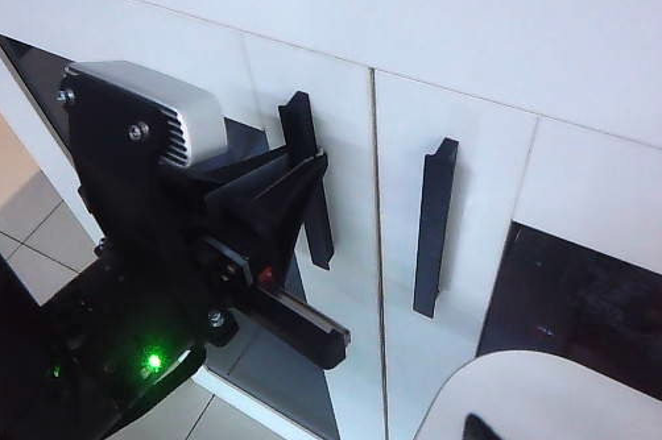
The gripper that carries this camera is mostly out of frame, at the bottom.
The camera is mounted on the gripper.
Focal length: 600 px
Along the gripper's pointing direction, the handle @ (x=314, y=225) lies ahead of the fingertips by 244 mm.
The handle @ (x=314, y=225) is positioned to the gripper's right.
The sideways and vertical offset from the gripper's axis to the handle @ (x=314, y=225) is 26 mm right and 128 mm down.
